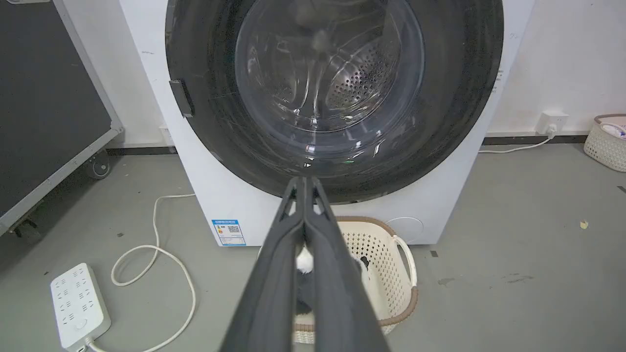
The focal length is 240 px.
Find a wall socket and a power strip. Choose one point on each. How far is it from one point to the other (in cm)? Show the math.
Wall socket: at (553, 118), depth ≈ 93.4 cm
Power strip: at (83, 320), depth ≈ 52.3 cm
Difference in the image plane ≈ 163.5 cm
Depth difference = 93.4 − 52.3 = 41.1 cm
Distance = √(difference in the image plane² + depth difference²) = √(163.5² + 41.1²) = 168.6 cm
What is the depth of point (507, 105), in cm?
94.3
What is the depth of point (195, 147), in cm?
47.1
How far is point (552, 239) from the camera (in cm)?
65.9
